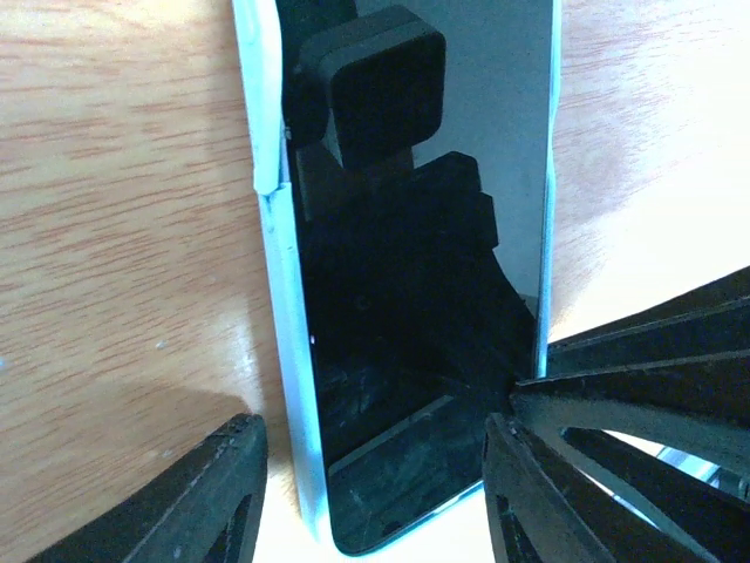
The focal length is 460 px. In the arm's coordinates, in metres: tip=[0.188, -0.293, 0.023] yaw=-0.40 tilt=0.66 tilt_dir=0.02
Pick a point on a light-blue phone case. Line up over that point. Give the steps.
Light-blue phone case: at (285, 305)
Going straight down, the gripper lands at: (358, 427)
Offset right in the picture ~ -0.016 m
Offset up in the picture ~ 0.030 m
Picture right, in the arm's axes = (cos(yaw), sin(yaw)) = (cos(-0.40), sin(-0.40)) = (0.921, -0.389)
Picture up, in the arm's axes = (-sin(yaw), cos(yaw)) = (0.389, 0.921)
Move = offset right * picture right + offset up * picture up = -0.016 * (0.921, -0.389) + 0.030 * (0.389, 0.921) = (-0.003, 0.034) m
New position = tip + move = (0.188, -0.293) + (-0.003, 0.034) = (0.185, -0.259) m
Distance to move = sqrt((-0.003)**2 + 0.034**2) = 0.034 m
Lined up already (within 0.02 m)? 0.034 >= 0.02, so no
